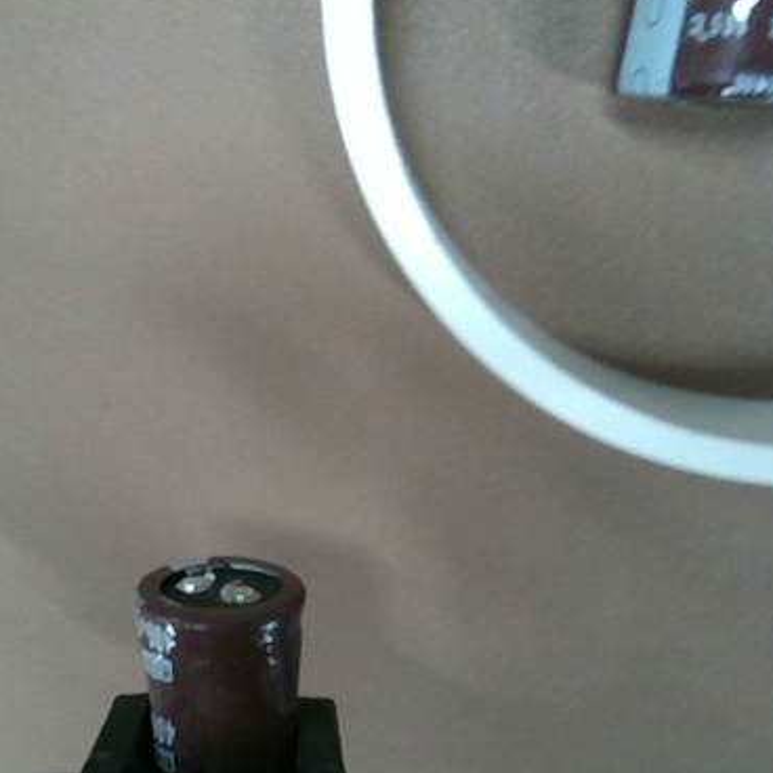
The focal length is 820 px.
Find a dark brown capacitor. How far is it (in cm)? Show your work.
Pixel: (221, 732)
Endpoints: (154, 746), (297, 746)
Apparent size = 297 - 154 = 143 px
True size: about 2.5 cm
Depth = focal length * true size / apparent size = 820 * 2.5 / 143 = 14.3 cm
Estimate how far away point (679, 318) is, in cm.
15.0
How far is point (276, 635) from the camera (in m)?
0.135
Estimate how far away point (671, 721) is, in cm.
18.2
